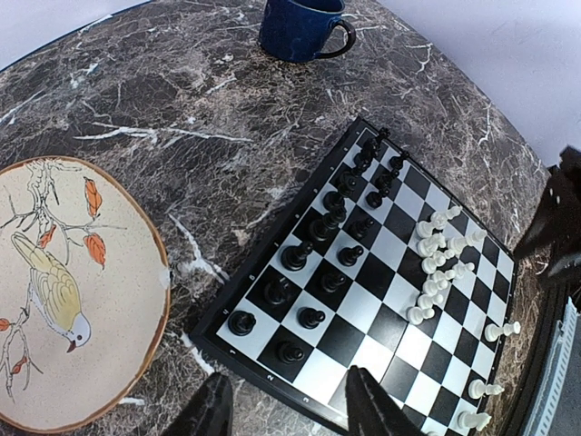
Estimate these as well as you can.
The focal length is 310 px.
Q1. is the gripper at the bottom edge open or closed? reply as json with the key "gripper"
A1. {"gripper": "open"}

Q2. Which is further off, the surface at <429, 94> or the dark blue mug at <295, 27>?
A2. surface at <429, 94>

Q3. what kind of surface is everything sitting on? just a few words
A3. a dark marbled tabletop with white veins

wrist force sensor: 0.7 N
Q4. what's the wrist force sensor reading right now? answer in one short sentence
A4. the wrist force sensor reads 0.7 N.

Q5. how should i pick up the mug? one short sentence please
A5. grip it by the handle and keep it upright in case there's something in it.

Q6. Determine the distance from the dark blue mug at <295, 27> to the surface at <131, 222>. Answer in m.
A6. 0.269

